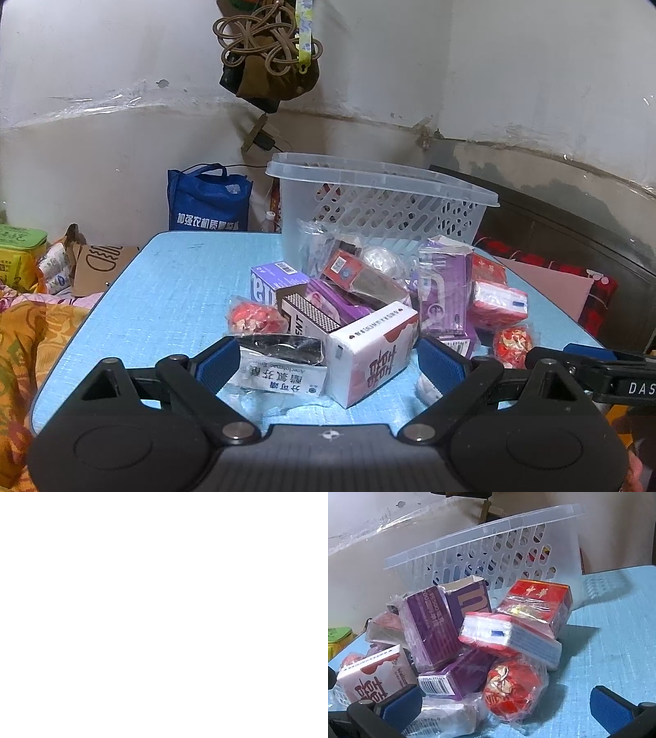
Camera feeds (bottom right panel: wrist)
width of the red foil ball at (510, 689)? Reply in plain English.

Width-wise, the red foil ball at (510, 689) comes in at 4.1 centimeters.

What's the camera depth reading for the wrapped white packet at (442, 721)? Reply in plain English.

In this image, the depth of the wrapped white packet at (442, 721) is roughly 18.1 centimeters.

